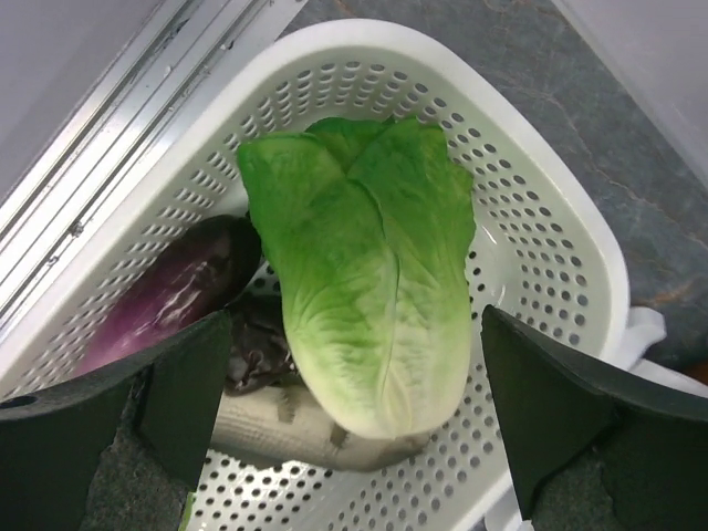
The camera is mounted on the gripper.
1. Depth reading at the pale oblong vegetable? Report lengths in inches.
10.2 inches
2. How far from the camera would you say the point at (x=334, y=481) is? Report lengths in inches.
12.3 inches
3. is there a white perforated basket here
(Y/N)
Y
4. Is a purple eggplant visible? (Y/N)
Y
